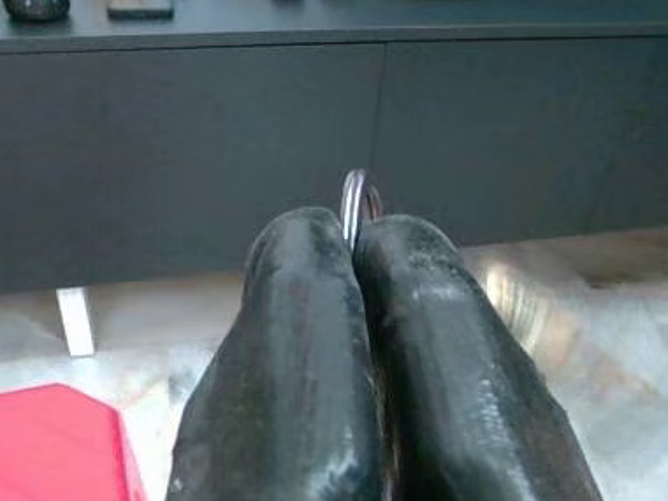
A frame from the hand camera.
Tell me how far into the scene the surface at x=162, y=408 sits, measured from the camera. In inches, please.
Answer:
Looks like 42.5 inches.
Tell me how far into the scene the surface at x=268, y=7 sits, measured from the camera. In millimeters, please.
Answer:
Looks like 873 millimeters.
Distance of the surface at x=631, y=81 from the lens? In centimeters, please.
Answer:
Approximately 97.7 centimeters.
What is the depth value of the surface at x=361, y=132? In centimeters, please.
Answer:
Approximately 91.4 centimeters.
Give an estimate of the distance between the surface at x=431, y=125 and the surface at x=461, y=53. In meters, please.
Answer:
It's about 0.100 meters.
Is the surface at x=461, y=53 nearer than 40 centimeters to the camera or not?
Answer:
No
